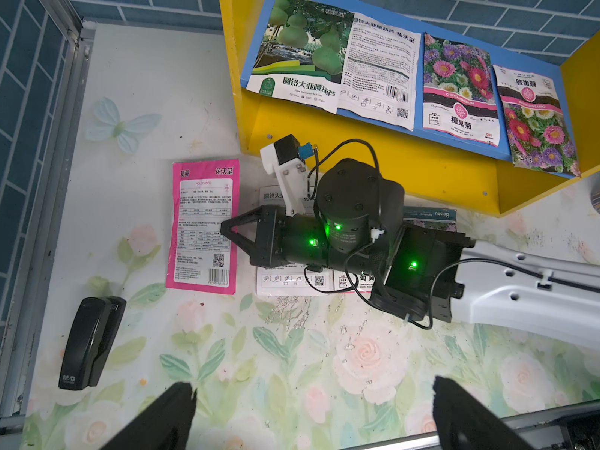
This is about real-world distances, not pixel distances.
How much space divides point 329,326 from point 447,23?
0.677 m

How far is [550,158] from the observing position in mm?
349

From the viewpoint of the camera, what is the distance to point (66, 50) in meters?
0.524

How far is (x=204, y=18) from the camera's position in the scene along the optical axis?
0.558 m

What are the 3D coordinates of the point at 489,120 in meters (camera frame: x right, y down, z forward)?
(0.269, -0.137, 0.354)

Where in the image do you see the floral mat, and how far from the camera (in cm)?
[311, 351], 36.3 cm

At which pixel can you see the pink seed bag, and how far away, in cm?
(201, 218), 39.1 cm

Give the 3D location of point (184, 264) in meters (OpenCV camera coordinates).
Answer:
(-0.169, 0.056, 0.377)

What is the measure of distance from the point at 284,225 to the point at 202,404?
9.94 inches

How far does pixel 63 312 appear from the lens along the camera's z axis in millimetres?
348

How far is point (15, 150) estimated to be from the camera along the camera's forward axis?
1.349ft

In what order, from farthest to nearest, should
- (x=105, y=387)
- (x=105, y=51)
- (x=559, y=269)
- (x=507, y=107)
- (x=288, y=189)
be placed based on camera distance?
1. (x=105, y=51)
2. (x=507, y=107)
3. (x=105, y=387)
4. (x=288, y=189)
5. (x=559, y=269)

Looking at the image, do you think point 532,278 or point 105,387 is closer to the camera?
point 532,278

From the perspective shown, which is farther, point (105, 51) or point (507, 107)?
point (105, 51)

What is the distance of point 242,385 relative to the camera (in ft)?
1.114

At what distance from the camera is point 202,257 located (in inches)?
14.90

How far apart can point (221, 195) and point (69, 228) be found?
22.1 centimetres

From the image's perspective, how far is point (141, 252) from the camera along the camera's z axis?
0.383 m

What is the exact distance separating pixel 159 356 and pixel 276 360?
0.158 m
